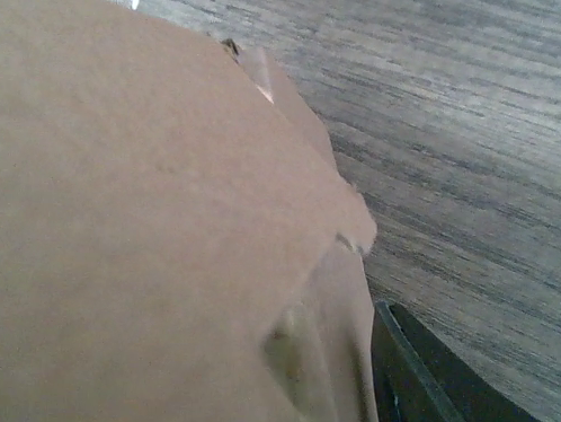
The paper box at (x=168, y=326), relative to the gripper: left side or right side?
Left.
